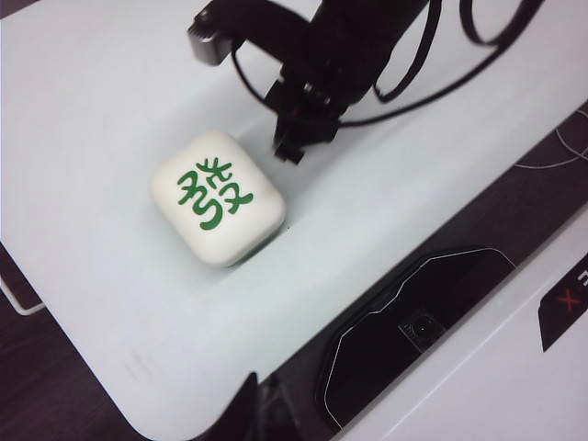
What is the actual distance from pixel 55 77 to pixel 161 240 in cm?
21.4

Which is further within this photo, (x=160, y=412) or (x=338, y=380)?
(x=338, y=380)

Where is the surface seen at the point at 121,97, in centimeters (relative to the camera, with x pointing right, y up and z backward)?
(-18.7, 12.9, -43.6)

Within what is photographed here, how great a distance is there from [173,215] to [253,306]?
0.11 meters

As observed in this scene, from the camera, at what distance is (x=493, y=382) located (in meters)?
0.29

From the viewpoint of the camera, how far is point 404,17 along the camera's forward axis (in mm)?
248

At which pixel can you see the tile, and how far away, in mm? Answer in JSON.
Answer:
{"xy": [218, 197], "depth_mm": 353}

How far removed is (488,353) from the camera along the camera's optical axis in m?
0.29

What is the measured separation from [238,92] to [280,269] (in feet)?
0.63

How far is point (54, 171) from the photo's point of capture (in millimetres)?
418

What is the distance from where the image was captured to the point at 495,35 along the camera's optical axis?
451 millimetres

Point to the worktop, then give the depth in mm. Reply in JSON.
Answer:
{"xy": [111, 92], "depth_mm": 437}

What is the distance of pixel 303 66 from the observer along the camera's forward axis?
0.940ft

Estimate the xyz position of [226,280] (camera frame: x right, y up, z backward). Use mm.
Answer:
(-71, -56, -393)

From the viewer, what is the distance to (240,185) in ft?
1.17

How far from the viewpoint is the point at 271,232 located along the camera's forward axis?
0.38 meters

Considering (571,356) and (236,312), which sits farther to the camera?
(236,312)

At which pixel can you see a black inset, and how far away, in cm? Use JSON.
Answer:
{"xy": [413, 341], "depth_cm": 91.0}

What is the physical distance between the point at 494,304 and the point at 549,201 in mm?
950

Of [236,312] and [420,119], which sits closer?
[236,312]
